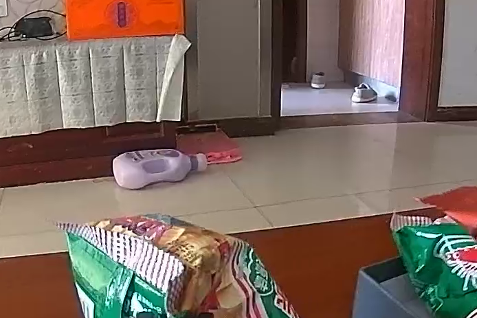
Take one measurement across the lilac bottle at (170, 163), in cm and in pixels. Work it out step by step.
Actual size ≈ 33.9 cm
Edge pixels: (113, 173), (206, 158)
Apparent size = √((206 - 113)² + (173 - 158)²) = 94 px
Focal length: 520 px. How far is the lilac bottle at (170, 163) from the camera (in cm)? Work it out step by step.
Distance = focal length × actual size / apparent size = 520 × 33.9 / 94 = 187.5 cm
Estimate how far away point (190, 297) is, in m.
0.15
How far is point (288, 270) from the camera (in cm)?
38.8
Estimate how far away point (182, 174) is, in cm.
180.8
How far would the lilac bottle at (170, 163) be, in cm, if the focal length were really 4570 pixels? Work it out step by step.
Distance = focal length × actual size / apparent size = 4570 × 33.9 / 94 = 1648.1 cm
